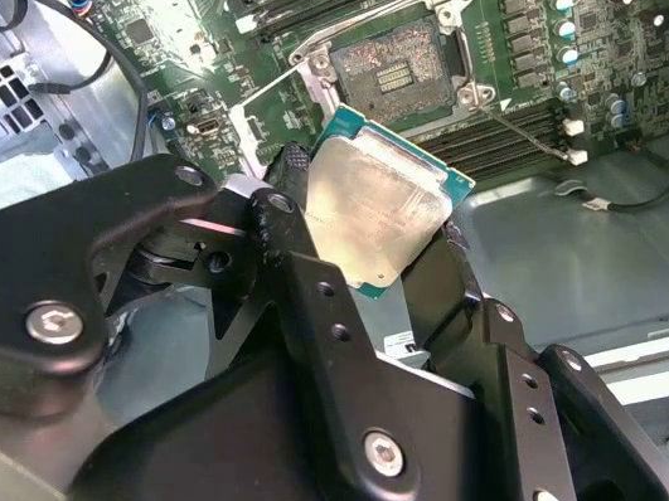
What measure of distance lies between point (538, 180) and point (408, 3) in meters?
0.136

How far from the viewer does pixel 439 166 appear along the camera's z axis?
0.455ft

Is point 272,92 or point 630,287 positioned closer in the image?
point 630,287

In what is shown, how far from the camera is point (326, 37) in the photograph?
26.0cm

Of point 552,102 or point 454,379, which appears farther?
point 552,102

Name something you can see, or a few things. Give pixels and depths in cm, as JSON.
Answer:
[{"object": "chip", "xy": [373, 209], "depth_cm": 14.2}]

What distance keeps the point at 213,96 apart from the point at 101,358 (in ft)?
0.819

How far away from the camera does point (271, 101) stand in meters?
0.288

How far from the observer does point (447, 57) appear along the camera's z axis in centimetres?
26.9

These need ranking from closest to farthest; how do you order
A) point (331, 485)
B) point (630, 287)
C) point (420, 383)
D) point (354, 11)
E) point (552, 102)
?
1. point (331, 485)
2. point (420, 383)
3. point (630, 287)
4. point (354, 11)
5. point (552, 102)

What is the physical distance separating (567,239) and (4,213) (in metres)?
0.262

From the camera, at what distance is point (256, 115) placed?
294 mm

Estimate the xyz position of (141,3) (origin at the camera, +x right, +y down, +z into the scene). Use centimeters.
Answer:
(-10.1, -13.0, 25.7)

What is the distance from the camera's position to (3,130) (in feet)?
0.872

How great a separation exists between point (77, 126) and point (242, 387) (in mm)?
302

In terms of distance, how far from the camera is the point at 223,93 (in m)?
0.286

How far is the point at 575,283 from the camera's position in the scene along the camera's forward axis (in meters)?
0.244

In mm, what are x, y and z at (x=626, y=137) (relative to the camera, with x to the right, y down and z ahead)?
(175, -68, 297)
